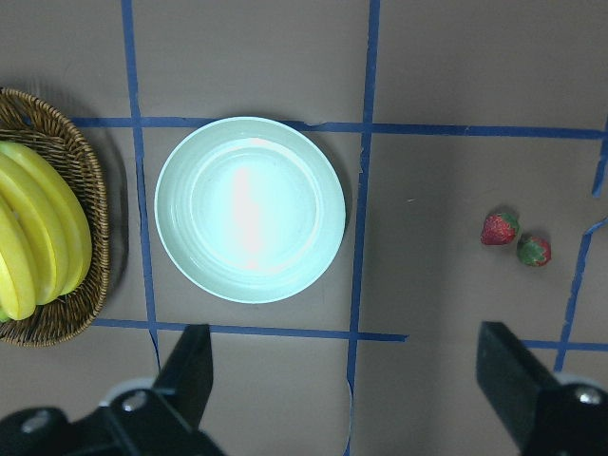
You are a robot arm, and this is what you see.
Q1. Which one would leave more free room on a small plate if set down on it, the plate near (x=250, y=211) or the strawberry near (x=501, y=227)?
A1. the strawberry

Q2. Before grasping, the arm should get the strawberry near (x=501, y=227) into the image centre. Should the camera yaw left or right?
A2. right

Q3. The strawberry near (x=501, y=227) would end up on which side, left or right, if the picture were turned through 180°?
A3. left

